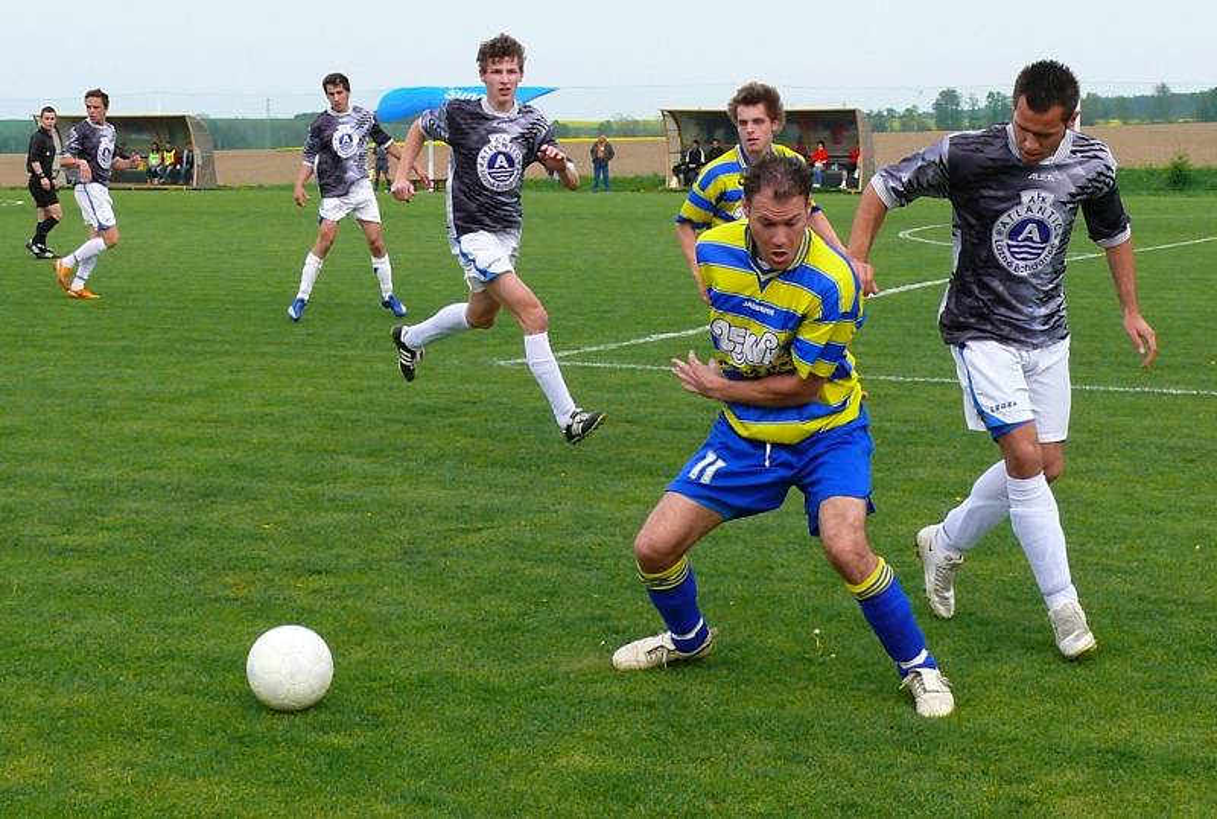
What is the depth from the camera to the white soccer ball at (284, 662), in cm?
521.5
